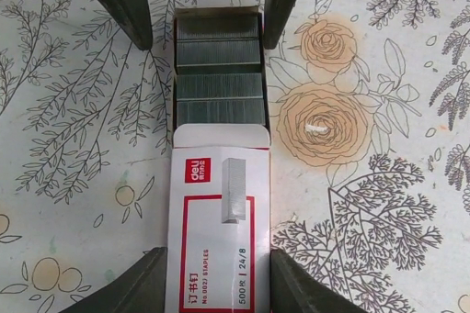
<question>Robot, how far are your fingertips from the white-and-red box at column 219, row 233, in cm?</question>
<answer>Looks like 1.0cm.</answer>
